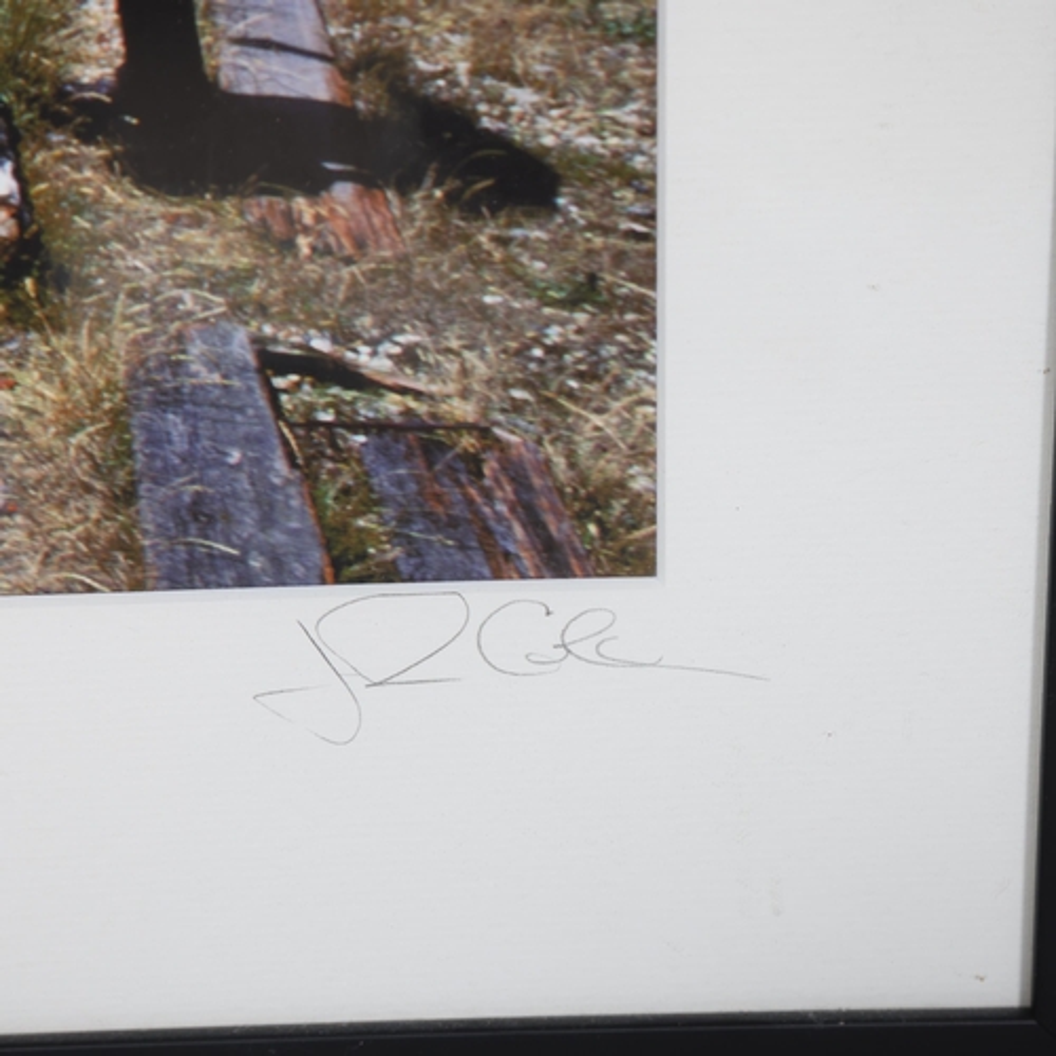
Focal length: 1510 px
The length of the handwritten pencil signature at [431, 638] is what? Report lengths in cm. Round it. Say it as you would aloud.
Seven centimetres.
